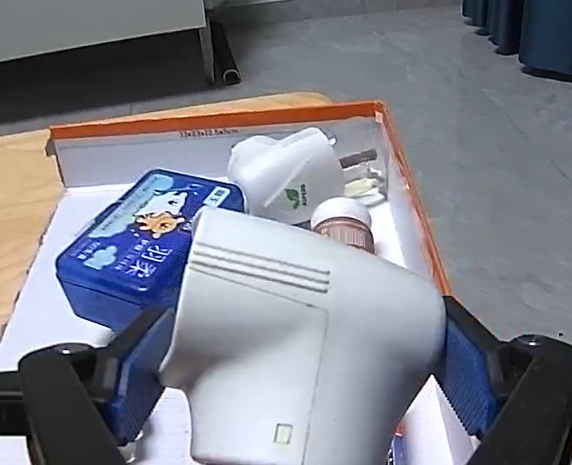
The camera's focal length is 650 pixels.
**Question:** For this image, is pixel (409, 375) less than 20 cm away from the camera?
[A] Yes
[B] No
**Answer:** A

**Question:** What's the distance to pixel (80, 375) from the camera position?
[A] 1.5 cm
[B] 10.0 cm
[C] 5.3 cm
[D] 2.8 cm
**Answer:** B

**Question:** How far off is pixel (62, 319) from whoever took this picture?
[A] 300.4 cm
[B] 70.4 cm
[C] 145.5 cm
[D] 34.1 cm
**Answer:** D

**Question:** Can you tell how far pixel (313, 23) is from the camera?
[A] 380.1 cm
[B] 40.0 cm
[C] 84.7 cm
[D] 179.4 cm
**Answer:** D

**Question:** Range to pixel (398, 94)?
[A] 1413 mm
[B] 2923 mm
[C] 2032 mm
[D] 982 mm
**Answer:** A

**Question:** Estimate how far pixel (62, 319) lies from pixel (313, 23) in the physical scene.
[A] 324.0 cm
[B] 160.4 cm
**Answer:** B

